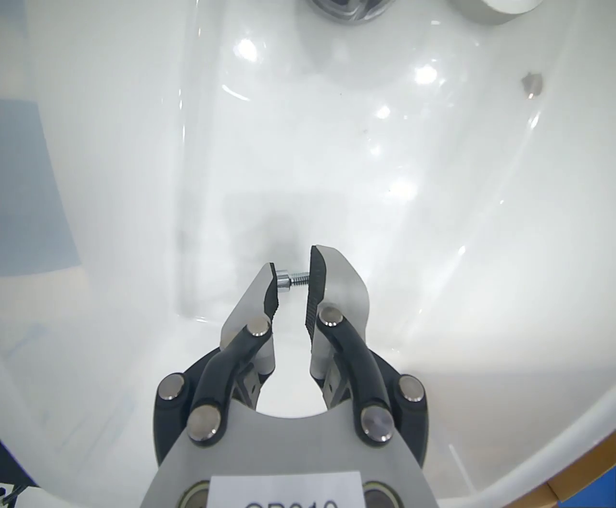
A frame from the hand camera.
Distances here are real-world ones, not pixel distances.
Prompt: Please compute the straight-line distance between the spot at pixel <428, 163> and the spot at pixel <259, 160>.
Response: 3.5 inches or so.

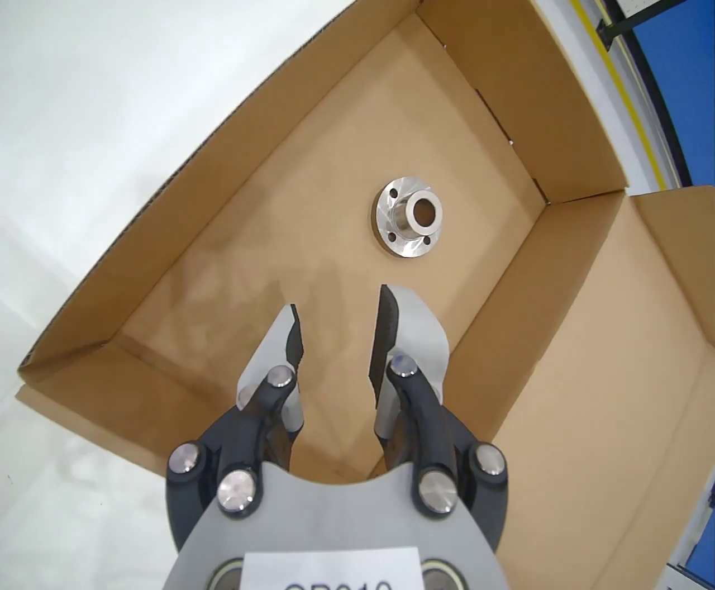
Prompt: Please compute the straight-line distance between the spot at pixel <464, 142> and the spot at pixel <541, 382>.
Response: 7.2 inches or so.

